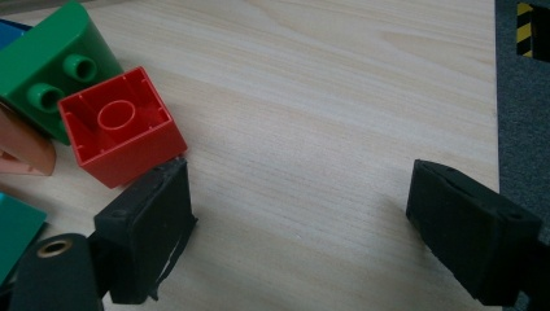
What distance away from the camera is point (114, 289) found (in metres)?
0.061

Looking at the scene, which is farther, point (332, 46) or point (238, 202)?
point (332, 46)

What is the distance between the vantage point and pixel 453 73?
0.452 feet

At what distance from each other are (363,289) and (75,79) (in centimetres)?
12.6

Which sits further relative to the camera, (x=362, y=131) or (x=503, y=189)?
(x=503, y=189)

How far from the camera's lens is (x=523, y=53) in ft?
3.473

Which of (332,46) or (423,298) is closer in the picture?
(423,298)

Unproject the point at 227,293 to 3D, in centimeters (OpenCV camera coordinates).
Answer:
(-1.5, 4.5, 9.1)

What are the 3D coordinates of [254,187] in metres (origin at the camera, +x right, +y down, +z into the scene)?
(-0.008, 0.012, 0.109)

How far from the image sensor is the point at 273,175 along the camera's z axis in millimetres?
111

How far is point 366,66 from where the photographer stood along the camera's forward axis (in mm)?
140

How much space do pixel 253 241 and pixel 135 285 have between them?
0.146ft

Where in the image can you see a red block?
[122, 126]

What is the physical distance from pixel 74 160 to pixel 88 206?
0.024 meters

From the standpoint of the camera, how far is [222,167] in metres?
0.113

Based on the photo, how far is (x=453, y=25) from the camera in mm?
156

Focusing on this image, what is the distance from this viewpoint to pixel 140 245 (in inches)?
2.42

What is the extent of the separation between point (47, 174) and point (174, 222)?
0.071m

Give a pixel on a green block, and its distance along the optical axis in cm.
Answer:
(56, 73), 10.0 cm
